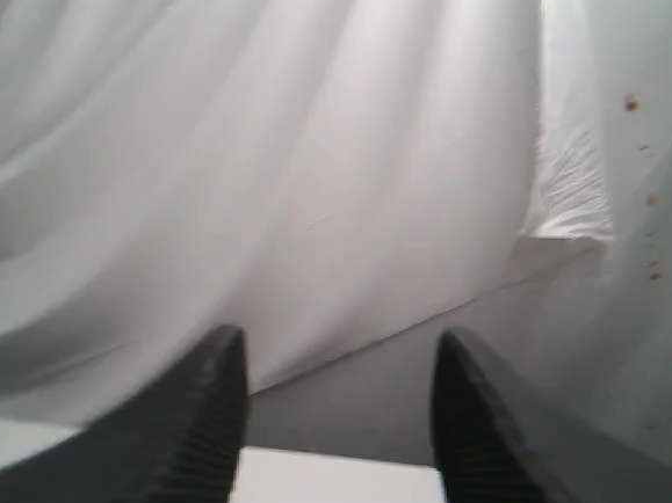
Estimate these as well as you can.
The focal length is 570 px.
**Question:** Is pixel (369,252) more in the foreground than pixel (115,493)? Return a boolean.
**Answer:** false

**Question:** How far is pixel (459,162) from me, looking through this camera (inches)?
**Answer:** 32.5 inches

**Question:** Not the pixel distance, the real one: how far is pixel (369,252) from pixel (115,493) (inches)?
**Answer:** 33.0 inches

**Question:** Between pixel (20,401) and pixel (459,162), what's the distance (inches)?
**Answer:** 33.3 inches

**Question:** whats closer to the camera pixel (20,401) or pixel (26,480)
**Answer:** pixel (26,480)

